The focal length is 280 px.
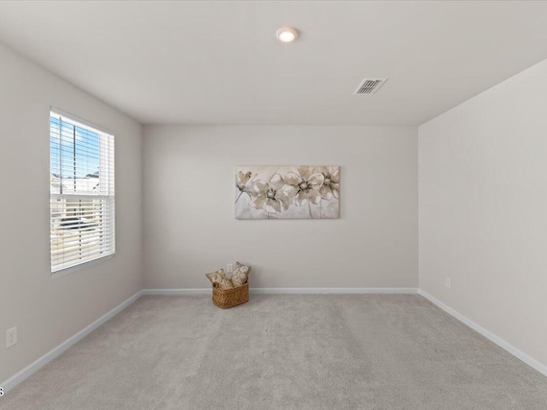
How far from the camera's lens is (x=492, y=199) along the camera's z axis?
2.64 m

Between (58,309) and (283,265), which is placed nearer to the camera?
(58,309)

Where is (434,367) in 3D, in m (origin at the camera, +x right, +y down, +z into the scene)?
(1.31, 1.32, 2.21)

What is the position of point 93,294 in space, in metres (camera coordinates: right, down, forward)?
(-1.89, 0.94, 2.94)

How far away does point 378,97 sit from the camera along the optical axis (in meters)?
2.89

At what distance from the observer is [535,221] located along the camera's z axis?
86.6 inches

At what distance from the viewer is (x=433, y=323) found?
301cm

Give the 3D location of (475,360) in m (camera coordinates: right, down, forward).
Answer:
(1.71, 1.32, 2.30)

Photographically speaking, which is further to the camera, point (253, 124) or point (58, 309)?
point (253, 124)

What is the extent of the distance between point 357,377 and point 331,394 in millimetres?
294

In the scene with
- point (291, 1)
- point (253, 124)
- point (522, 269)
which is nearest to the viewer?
point (291, 1)

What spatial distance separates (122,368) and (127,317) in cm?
110

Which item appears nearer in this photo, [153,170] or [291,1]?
[291,1]

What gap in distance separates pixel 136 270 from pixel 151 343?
1.46m

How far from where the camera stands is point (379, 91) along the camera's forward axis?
108 inches

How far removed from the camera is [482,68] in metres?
2.23

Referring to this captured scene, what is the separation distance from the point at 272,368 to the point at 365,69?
2.57 metres

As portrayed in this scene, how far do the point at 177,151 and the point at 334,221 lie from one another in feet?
8.18

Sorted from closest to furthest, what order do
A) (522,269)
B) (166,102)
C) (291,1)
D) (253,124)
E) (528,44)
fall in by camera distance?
(291,1) → (528,44) → (522,269) → (166,102) → (253,124)

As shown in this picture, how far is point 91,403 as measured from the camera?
1.88m

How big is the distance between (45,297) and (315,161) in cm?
334

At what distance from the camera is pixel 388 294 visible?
3956mm

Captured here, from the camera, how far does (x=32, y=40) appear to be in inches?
75.6
